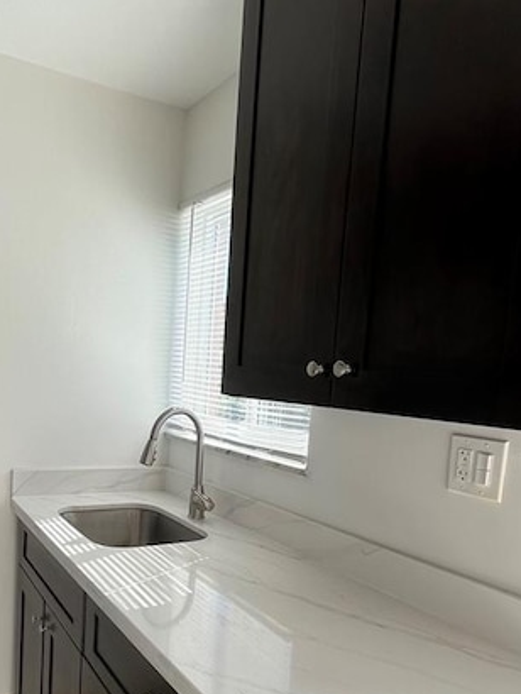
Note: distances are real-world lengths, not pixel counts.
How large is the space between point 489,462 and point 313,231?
585 mm

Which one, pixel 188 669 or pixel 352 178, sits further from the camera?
pixel 352 178

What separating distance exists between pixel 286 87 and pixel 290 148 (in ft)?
0.44

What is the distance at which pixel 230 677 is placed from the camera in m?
0.90

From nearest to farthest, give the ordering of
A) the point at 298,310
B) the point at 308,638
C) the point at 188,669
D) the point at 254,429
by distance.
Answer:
1. the point at 188,669
2. the point at 308,638
3. the point at 298,310
4. the point at 254,429

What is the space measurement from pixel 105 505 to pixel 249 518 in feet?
1.95

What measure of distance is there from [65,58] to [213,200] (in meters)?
0.69

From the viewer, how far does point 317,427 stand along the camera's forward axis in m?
1.68

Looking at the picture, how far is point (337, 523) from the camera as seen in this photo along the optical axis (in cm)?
156

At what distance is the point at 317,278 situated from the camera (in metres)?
1.25

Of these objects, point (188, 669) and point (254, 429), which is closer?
point (188, 669)

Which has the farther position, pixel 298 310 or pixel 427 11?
pixel 298 310

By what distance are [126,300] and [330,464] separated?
1.20 metres

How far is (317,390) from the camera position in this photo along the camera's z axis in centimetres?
121

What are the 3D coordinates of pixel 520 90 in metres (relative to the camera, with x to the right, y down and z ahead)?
(0.35, -0.34, 0.94)

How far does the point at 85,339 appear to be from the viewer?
7.59 feet

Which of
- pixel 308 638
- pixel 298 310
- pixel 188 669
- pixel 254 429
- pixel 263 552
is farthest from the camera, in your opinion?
pixel 254 429

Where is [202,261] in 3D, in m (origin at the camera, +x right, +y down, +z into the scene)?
(-0.24, -0.31, 2.43)

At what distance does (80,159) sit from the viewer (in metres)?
2.34

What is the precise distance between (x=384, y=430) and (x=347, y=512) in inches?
9.8

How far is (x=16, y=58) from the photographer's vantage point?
7.31ft

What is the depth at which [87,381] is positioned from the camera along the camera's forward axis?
2.31 meters

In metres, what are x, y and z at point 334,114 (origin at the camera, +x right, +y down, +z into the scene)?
(0.13, -0.43, 1.26)
